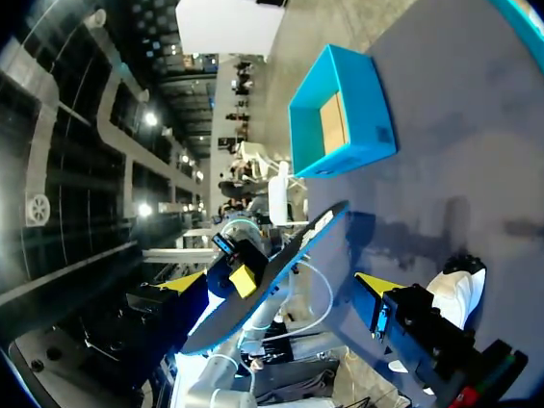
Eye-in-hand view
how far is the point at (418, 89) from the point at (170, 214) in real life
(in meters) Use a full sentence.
In the real scene, the point at (170, 214) and the point at (418, 89) are separated by 7.93 m, point to point.

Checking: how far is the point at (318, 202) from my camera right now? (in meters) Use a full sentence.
Along the camera's viewing axis, the point at (318, 202) is 0.85 m out.

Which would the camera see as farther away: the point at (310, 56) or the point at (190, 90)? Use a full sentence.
Between the point at (310, 56) and the point at (190, 90), the greater distance from the camera belongs to the point at (190, 90).

